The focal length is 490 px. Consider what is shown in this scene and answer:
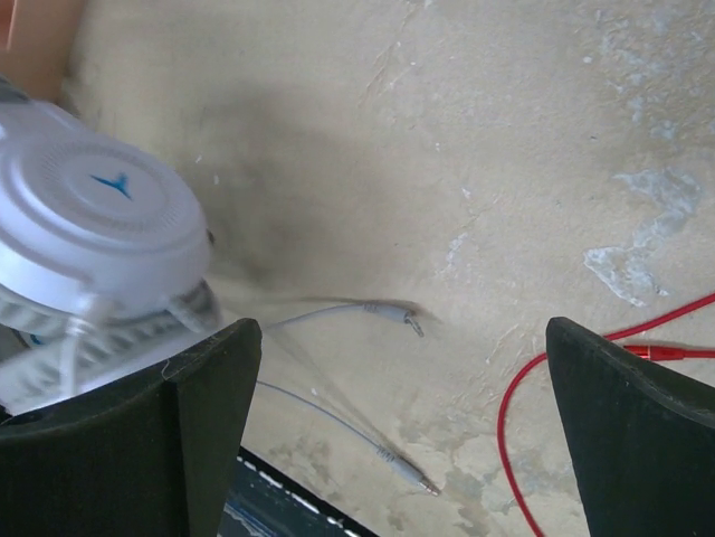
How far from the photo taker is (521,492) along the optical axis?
0.265 metres

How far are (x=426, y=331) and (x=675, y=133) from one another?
15.8 centimetres

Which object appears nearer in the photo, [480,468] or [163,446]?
[163,446]

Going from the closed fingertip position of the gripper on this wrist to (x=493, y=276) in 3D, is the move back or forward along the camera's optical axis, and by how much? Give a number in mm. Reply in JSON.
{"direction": "forward", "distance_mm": 93}

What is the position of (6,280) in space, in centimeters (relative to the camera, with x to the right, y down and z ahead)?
(-13.0, 0.5, 19.4)

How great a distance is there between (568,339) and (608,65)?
0.126 m

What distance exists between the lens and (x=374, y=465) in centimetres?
33.4

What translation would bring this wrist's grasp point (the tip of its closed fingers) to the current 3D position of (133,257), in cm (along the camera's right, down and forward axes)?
(-10.4, -2.2, 5.7)

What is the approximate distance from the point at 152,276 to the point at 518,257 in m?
0.165

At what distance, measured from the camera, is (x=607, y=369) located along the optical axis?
100mm

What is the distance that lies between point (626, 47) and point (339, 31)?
14.4cm

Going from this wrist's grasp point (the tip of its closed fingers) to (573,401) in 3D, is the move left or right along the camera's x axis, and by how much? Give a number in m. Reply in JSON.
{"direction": "right", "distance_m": 0.042}

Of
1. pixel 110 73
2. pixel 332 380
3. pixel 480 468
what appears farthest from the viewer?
pixel 110 73

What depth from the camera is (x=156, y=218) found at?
0.222 m

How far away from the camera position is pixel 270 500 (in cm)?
42.3

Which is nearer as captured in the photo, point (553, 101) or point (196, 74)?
point (553, 101)

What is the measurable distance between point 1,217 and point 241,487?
0.331 m

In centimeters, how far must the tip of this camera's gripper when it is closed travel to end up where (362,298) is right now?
15.2

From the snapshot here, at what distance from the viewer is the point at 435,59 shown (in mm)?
231

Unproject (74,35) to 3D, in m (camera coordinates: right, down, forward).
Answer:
(-0.224, -0.185, 0.411)

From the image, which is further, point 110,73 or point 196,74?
point 110,73

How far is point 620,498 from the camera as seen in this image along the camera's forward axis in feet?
0.304

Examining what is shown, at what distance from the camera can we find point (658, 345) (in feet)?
0.656

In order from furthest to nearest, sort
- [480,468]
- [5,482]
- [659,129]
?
[480,468] > [659,129] > [5,482]

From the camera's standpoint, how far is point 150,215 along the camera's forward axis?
0.222 m

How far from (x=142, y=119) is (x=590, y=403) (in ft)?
1.254

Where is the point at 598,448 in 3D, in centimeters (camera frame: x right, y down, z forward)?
(5.5, 4.1, 10.5)
